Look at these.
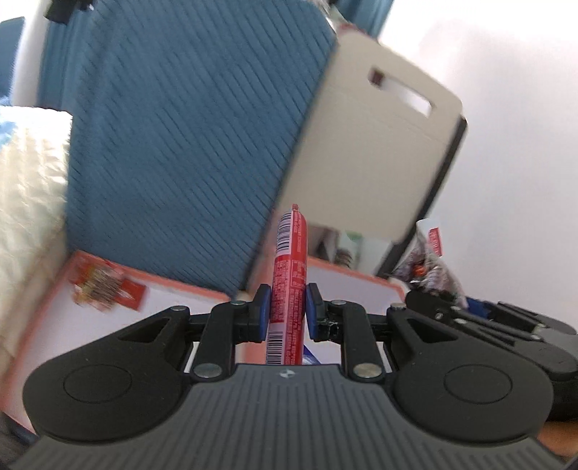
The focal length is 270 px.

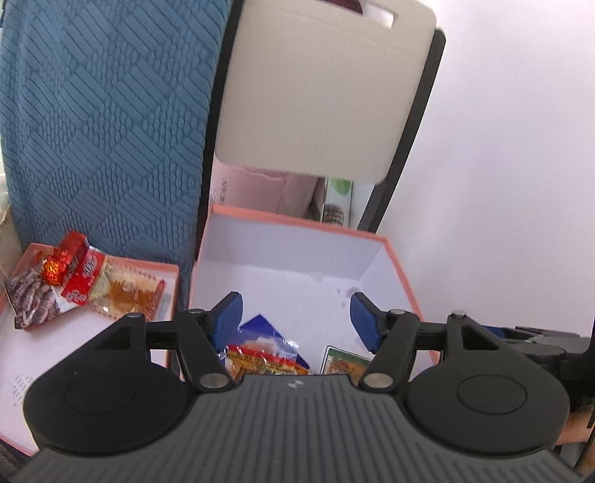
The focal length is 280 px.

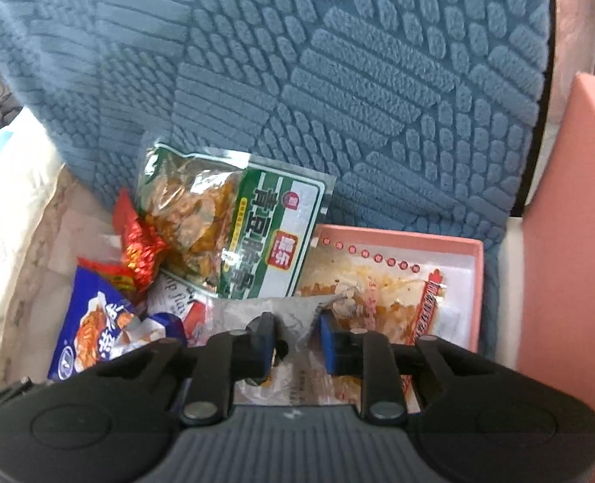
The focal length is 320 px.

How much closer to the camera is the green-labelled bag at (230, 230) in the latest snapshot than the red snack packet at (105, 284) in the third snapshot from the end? 157 mm
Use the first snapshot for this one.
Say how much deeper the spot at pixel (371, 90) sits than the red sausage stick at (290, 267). approx. 232 mm
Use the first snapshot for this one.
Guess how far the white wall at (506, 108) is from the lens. approx. 467 mm
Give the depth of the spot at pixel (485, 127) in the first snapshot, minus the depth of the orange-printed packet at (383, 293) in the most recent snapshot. 332 mm
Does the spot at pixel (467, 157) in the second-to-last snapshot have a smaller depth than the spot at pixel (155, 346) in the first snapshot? nope
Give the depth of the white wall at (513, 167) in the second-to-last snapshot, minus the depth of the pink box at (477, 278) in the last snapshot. 195 mm
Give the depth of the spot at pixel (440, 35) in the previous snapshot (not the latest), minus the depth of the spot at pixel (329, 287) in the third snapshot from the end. -201 mm
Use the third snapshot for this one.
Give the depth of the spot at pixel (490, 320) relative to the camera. approx. 167 mm
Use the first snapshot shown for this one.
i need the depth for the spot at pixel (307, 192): approx. 459 mm
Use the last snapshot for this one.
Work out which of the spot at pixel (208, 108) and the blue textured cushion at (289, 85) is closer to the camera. the blue textured cushion at (289, 85)
